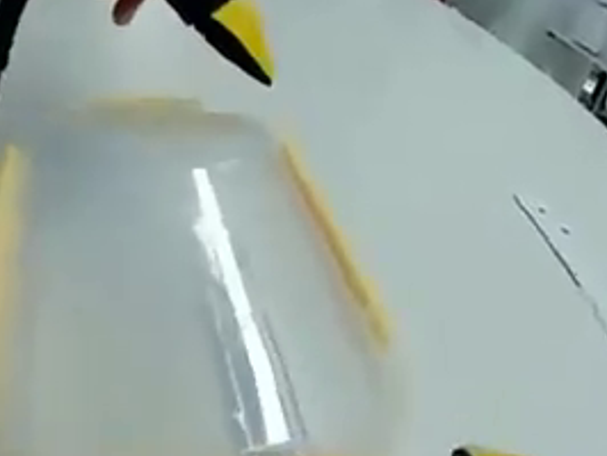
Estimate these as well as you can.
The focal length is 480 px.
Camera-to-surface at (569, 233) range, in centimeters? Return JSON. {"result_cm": 46.2}
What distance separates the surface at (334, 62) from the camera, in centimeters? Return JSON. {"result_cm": 60.7}
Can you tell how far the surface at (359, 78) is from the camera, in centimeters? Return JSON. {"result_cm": 58.7}
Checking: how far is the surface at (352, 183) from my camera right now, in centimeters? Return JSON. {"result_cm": 39.5}
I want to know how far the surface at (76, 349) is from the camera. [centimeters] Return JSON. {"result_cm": 21.1}
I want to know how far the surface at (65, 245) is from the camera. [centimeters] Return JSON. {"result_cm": 25.8}
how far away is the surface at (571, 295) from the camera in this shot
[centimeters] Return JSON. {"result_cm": 38.2}
